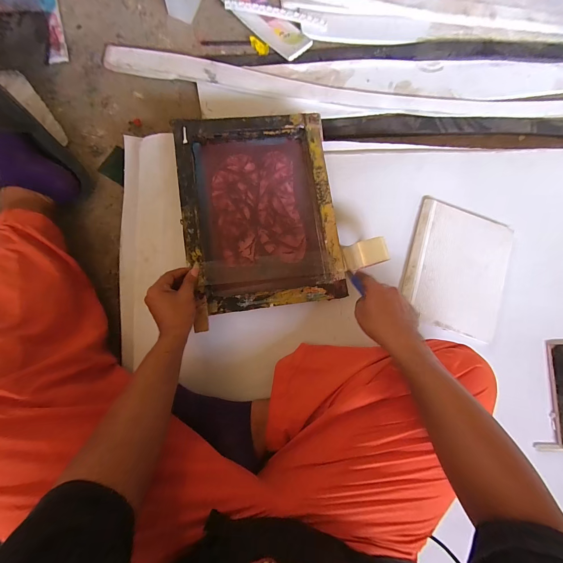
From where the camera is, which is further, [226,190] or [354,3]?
[354,3]

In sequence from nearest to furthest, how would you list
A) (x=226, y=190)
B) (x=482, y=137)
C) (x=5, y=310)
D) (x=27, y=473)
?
1. (x=27, y=473)
2. (x=5, y=310)
3. (x=226, y=190)
4. (x=482, y=137)

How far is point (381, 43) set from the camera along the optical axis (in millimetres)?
747

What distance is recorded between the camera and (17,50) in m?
0.600

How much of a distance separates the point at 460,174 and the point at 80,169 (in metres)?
0.866

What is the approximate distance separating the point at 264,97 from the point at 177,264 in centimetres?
46.1

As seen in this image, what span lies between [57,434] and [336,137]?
807 mm

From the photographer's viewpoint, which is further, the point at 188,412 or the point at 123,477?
the point at 188,412

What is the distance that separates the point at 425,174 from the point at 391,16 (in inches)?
18.23

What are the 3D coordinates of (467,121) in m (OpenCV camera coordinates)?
(0.497, -0.426, 0.750)

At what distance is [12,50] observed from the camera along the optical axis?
0.597 meters

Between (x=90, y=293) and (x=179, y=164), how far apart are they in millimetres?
316

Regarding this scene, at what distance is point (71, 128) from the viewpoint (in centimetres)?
61.6

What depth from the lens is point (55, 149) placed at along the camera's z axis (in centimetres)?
55.9

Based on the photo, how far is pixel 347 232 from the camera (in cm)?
64.3

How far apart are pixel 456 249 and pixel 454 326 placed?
17.5cm

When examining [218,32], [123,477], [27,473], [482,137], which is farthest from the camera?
[482,137]

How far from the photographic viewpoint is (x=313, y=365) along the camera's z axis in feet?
1.762

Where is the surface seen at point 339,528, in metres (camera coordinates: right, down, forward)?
(0.080, 0.342, 0.388)

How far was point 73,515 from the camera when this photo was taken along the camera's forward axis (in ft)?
0.869

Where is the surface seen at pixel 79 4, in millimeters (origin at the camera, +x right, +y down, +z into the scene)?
(-463, -635, 643)

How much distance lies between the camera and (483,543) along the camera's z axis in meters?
0.278

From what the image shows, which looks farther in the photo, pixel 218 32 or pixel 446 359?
pixel 218 32
